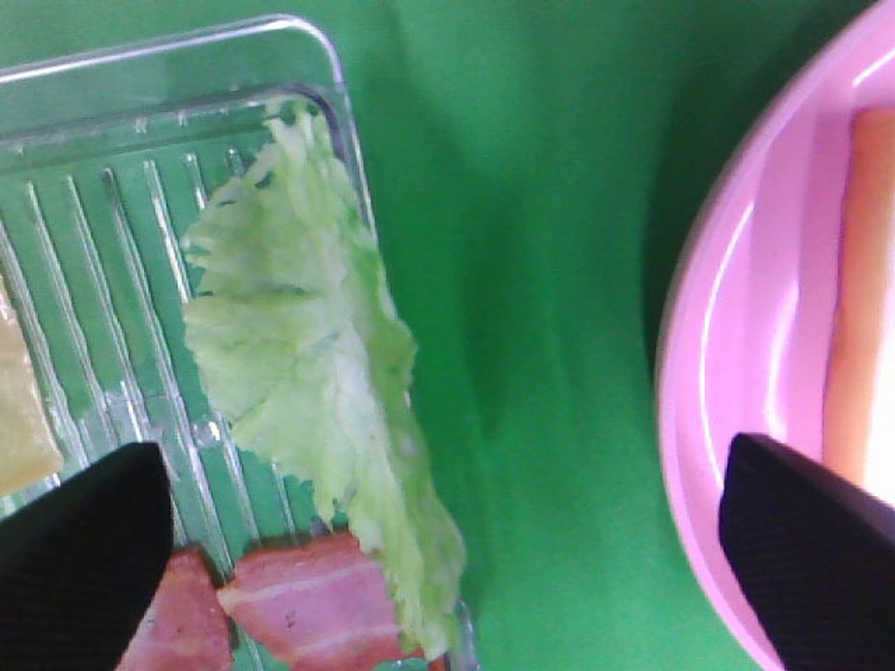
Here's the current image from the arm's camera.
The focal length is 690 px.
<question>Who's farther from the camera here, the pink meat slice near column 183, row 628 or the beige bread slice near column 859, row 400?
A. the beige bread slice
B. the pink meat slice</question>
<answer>B</answer>
